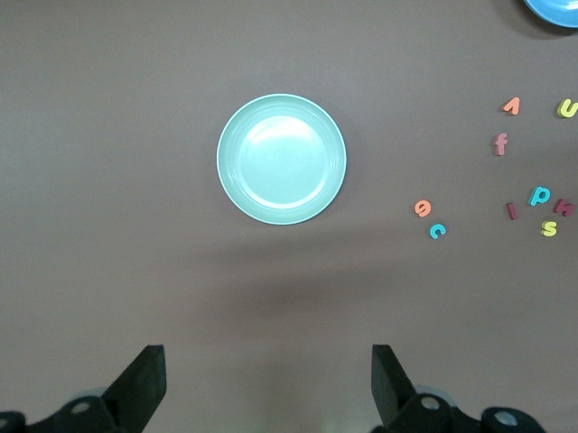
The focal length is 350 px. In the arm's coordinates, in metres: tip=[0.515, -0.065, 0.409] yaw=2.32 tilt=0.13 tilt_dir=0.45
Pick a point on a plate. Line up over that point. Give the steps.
Plate: at (282, 160)
Spot straight below the gripper: (294, 206)
Offset right in the picture ≈ -0.018 m
Offset up in the picture ≈ 0.074 m
Picture right, in the arm's axes = (cos(yaw), sin(yaw)) = (cos(2.32), sin(2.32)) = (-0.681, 0.732)
Picture up, in the arm's axes = (-sin(yaw), cos(yaw)) = (-0.732, -0.681)
Move = offset right × picture right + offset up × picture up = -0.018 × (-0.681, 0.732) + 0.074 × (-0.732, -0.681) = (-0.042, -0.064) m
Target = tip + move = (0.515, -0.065) + (-0.042, -0.064) = (0.473, -0.129) m
Length of the move = √((-0.042)² + (-0.064)²) = 0.077 m
Already lined up (within 0.02 m)? 0.077 ≥ 0.02, so no
